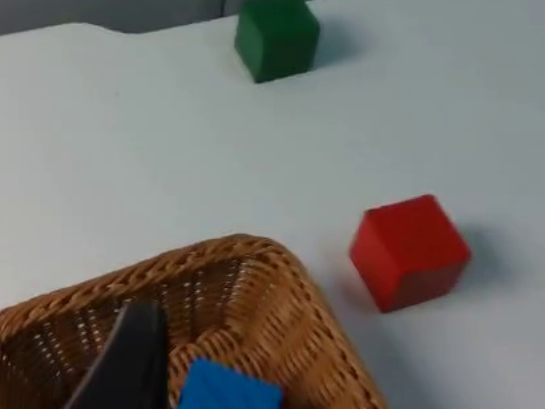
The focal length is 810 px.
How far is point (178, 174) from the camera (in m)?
0.603
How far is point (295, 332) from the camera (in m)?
0.473
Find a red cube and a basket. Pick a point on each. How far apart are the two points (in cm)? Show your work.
Red cube: pixel (411, 255), depth ≈ 50.3 cm
Basket: pixel (242, 303), depth ≈ 50.4 cm
Gap in the image plane ≈ 10.8 cm
Depth gap = 50.4 - 50.3 = 0.1 cm
Total distance = sqrt(gap in the image plane^2 + depth gap^2) = sqrt(10.8^2 + 0.1^2) = 10.8 cm
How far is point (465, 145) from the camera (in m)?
0.629
